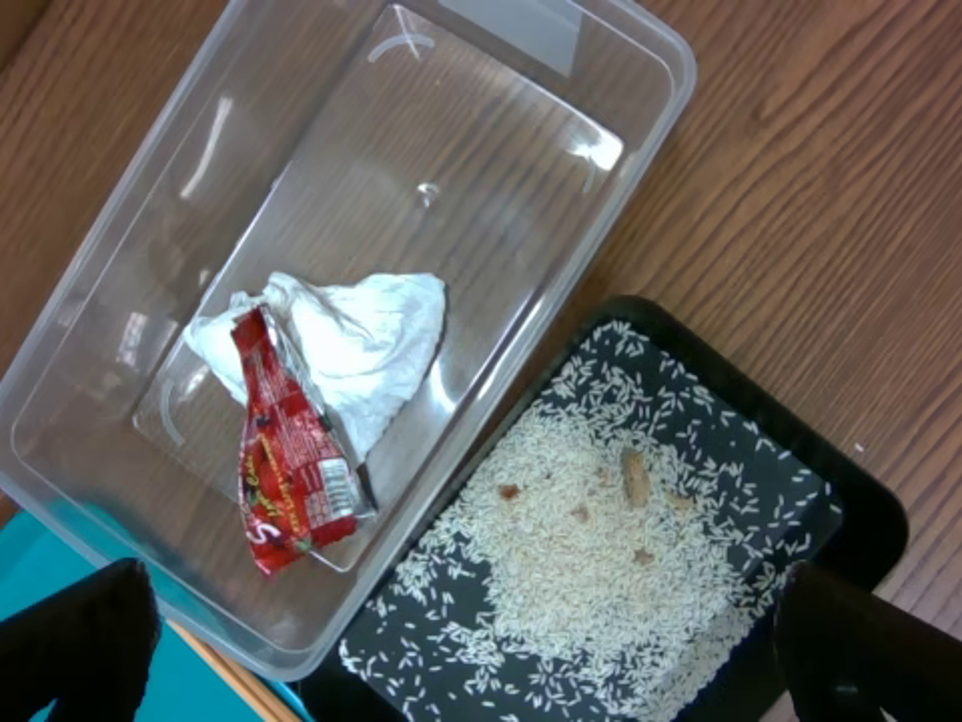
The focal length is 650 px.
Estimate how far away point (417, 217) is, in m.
0.368
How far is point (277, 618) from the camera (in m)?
0.374
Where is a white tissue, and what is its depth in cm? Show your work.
Location: (363, 327)
Edge pixels: (236, 295), (422, 379)
Size in pixels = √((422 − 236)² + (379 − 295)²) = 204 px
Real size ≈ 11.3 cm
Depth = focal length × real size ÷ size in pixels = 650 × 11.3 ÷ 204 = 36.0 cm
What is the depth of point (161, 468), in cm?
38.0
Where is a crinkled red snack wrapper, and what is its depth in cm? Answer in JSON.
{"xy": [301, 498], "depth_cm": 34.3}
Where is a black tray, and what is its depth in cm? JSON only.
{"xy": [858, 554], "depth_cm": 32.4}
